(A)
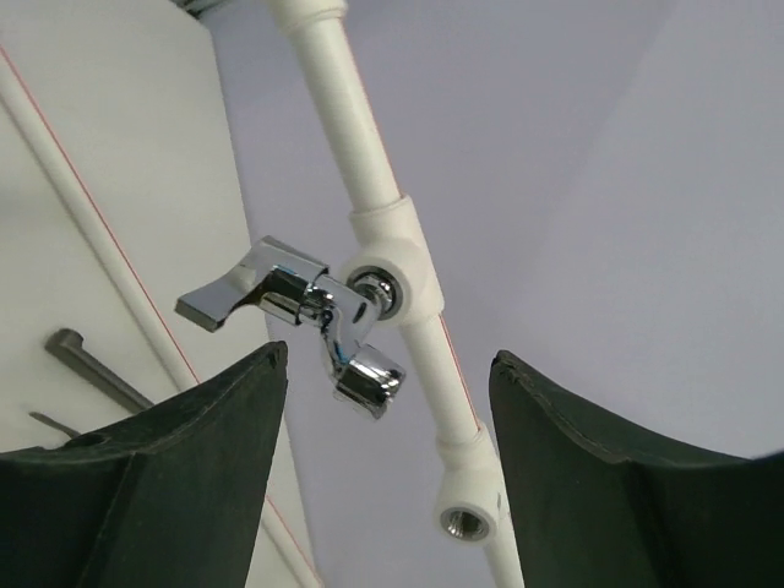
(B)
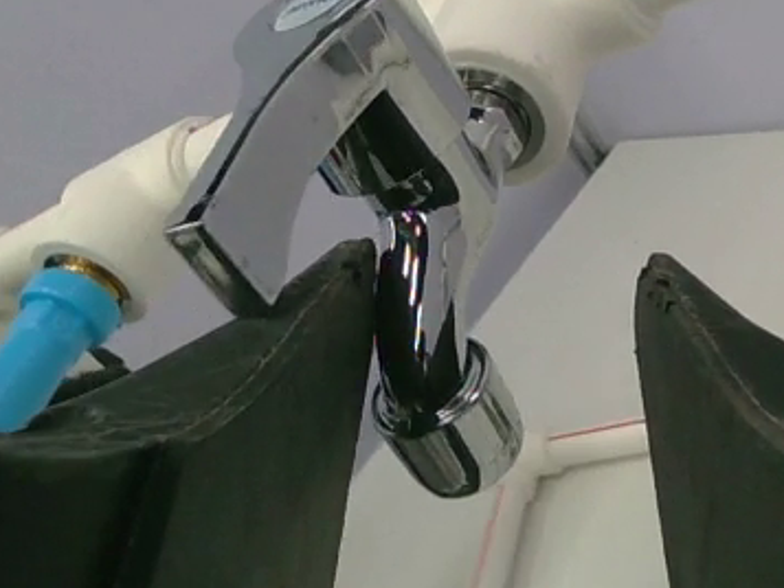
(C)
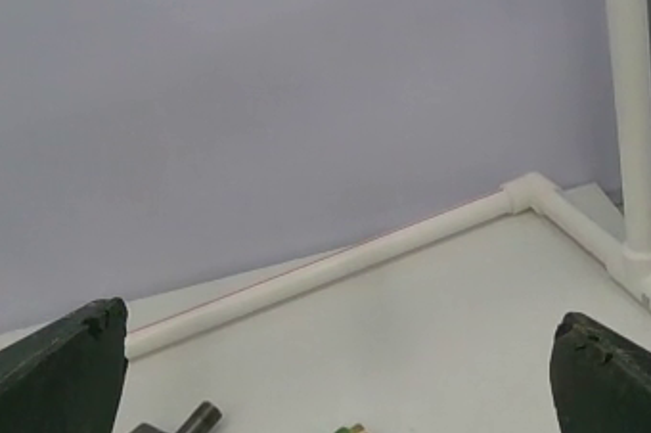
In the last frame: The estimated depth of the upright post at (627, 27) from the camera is 48.4 cm.
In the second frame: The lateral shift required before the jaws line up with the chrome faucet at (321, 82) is 2.5 cm left.
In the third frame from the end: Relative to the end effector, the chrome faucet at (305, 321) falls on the left.
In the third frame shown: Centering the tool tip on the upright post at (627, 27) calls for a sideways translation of 18.2 cm right.
